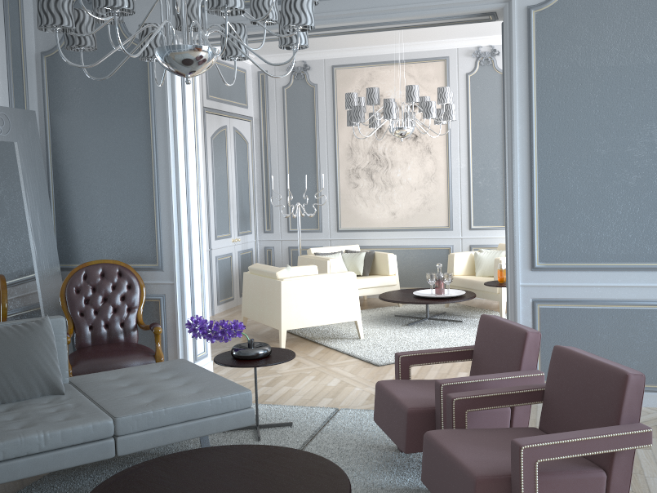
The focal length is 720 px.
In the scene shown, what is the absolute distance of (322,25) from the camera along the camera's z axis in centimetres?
424

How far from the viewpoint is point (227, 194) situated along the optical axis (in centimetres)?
763

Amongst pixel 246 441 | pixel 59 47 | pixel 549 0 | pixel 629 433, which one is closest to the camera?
pixel 629 433

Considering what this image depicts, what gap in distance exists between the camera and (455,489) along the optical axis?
7.49ft

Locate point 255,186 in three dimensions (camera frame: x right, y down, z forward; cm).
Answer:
(-83, -69, 834)

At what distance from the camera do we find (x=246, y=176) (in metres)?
8.11

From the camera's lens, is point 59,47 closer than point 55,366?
Yes

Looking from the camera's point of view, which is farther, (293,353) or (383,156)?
(383,156)

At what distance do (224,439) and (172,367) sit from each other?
1.44ft

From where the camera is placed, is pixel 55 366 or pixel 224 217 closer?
pixel 55 366

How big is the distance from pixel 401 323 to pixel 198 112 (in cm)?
271

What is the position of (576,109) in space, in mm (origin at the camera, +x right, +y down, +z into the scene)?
(1335, -735, 3842)

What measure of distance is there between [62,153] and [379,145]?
387 cm

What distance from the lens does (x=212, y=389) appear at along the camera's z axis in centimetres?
320

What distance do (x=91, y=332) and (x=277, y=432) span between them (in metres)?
1.46

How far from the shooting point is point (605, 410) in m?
2.30

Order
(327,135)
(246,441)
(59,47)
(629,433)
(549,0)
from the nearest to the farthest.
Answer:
1. (629,433)
2. (59,47)
3. (246,441)
4. (549,0)
5. (327,135)

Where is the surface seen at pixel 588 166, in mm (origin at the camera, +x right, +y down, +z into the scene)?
(1403, -433, 3851)

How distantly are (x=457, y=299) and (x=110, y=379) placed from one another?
3.51 m

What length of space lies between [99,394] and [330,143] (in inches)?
208

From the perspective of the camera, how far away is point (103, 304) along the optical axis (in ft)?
14.7

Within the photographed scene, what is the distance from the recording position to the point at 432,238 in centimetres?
779

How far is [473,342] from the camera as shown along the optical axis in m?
5.57
